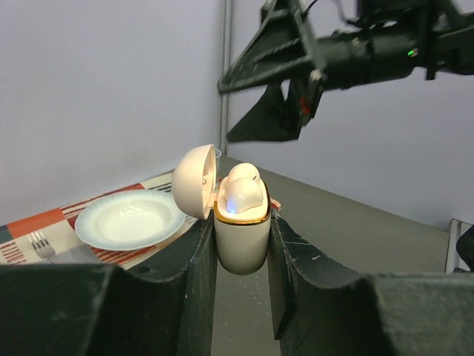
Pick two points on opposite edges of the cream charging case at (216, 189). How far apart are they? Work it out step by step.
True size ≈ 5.1 cm
Edge pixels: (188, 151), (266, 255)
Apparent size = sqrt((266 - 188)^2 + (255 - 151)^2) = 130 px
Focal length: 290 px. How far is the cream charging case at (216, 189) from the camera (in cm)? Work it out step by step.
Distance from the camera = focal length * true size / apparent size = 290 * 5.1 / 130 = 11.4 cm
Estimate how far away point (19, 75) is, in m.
0.53
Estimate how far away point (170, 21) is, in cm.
74.5
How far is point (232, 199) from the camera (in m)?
0.11
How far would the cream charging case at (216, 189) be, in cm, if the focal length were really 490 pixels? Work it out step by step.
Distance from the camera = focal length * true size / apparent size = 490 * 5.1 / 130 = 19.2 cm
